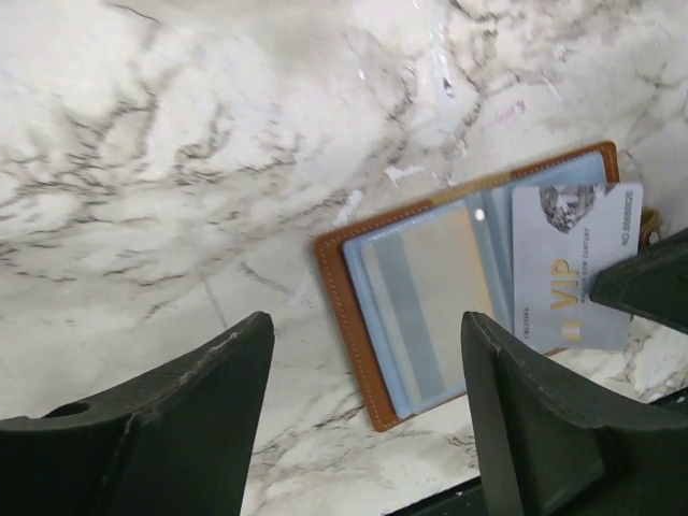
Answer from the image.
Prompt: Would a rightward sideways sweep of the gripper, in the camera's view, be the direction that could clip the grey-white VIP credit card near x=575, y=220?
A: no
B: yes
Response: B

Prompt: Is nudging the grey-white VIP credit card near x=575, y=220 to the right in the camera frame the way to close the gap between it and the gripper?
A: no
B: yes
Response: A

